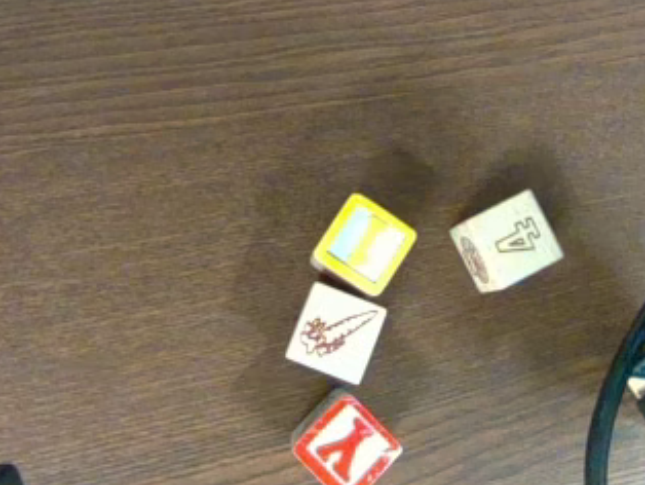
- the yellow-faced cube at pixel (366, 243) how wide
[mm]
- 29 mm
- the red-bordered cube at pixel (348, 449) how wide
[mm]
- 34 mm
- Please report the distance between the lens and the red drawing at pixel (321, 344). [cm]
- 24.8 cm
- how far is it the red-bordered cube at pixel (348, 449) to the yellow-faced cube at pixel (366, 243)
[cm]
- 7.6 cm
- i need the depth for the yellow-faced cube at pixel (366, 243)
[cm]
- 25.3 cm
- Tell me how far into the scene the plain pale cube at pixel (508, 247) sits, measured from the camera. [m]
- 0.260 m
